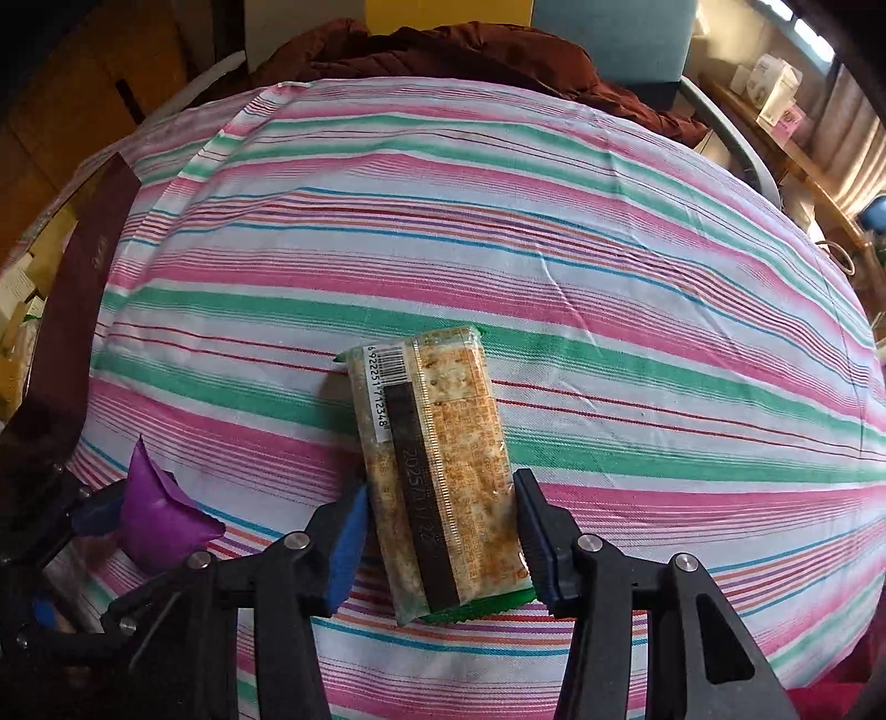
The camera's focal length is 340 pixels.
[INFO] true width of the cracker packet @ (432, 438): 1.8 inches
[INFO] the cracker packet @ (432, 438) camera range: 4.2 inches
